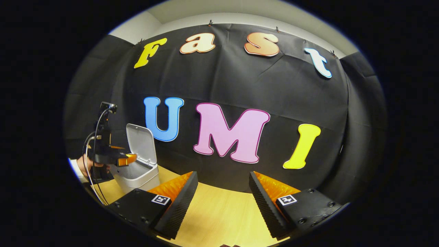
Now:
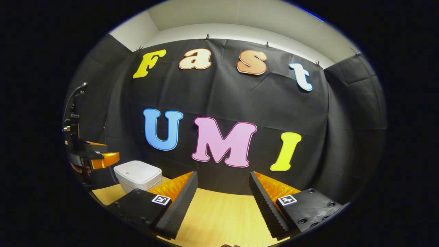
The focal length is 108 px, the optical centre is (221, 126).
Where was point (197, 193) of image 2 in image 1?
[198, 191]
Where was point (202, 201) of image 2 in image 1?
[204, 199]
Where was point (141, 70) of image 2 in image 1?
[142, 59]
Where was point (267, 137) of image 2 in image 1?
[282, 128]
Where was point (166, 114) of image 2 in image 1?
[166, 101]
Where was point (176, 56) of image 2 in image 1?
[177, 43]
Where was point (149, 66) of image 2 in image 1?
[149, 55]
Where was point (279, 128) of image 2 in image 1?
[296, 118]
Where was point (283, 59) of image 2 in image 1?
[297, 43]
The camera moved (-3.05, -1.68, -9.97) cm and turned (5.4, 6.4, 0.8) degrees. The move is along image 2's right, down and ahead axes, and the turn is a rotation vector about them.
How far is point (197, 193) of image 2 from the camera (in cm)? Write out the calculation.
Match in image 1: (198, 191)
Lens distortion: too large to triangulate
Estimated depth ≈ 63.4 cm
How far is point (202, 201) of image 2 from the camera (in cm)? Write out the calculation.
Match in image 1: (204, 199)
Lens distortion: too large to triangulate
Estimated depth ≈ 55.1 cm
